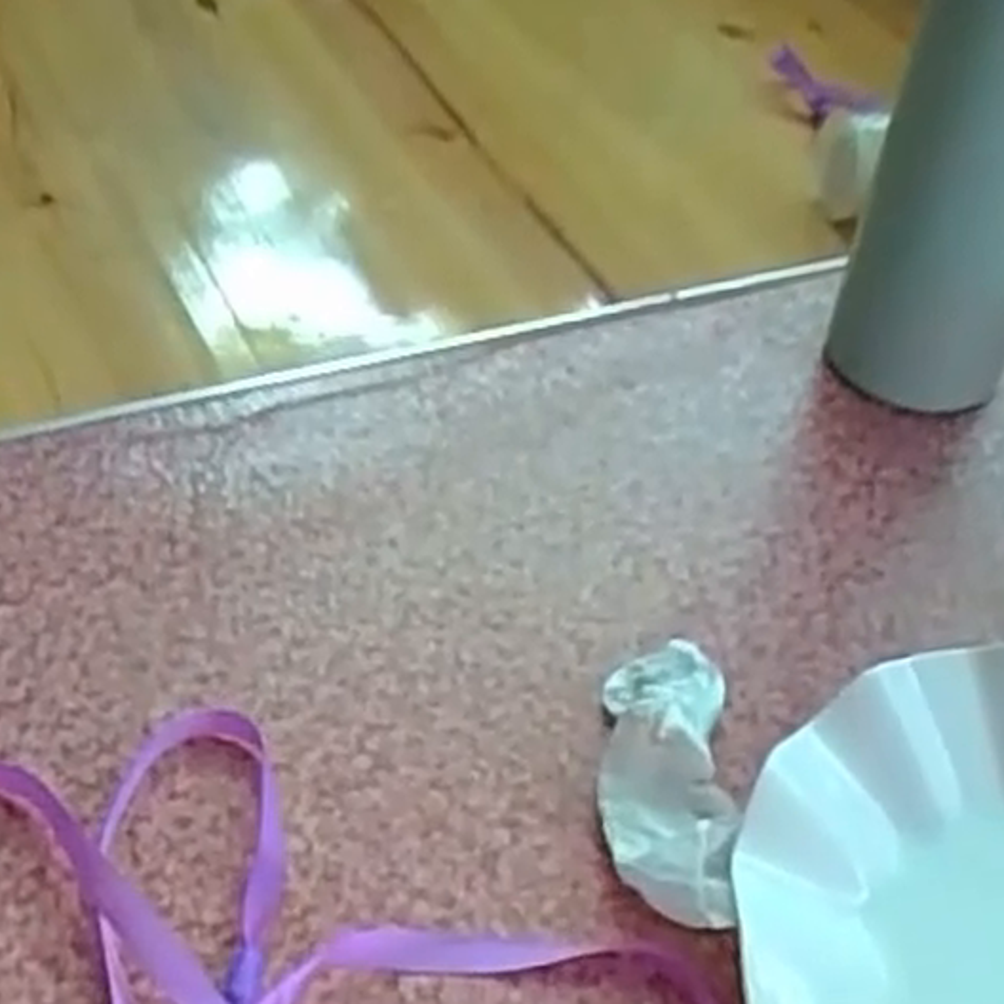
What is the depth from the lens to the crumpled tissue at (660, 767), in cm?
40.0
